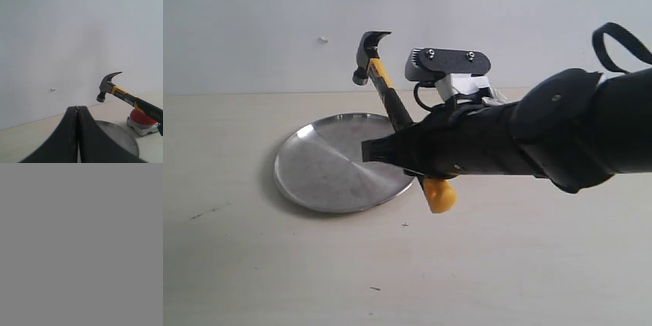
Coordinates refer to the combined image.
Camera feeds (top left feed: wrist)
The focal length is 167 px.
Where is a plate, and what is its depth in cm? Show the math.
Position in the image: (120, 137)
Edge pixels: (101, 120), (139, 151)
Apparent size = sqrt((139 - 101)^2 + (151 - 120)^2) = 49 px
Real size: about 16.6 cm
Distance = focal length * real size / apparent size = 167 * 16.6 / 49 = 56.6 cm
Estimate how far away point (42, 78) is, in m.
0.649
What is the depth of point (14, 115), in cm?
65.9
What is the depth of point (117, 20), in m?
0.680
